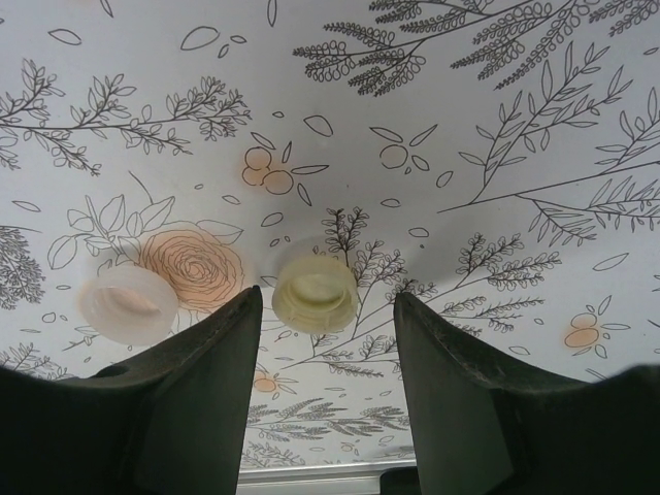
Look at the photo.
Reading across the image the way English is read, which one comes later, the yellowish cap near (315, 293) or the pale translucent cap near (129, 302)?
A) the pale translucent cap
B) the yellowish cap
B) the yellowish cap
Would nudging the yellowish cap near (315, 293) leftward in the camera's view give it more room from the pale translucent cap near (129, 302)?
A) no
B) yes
A) no
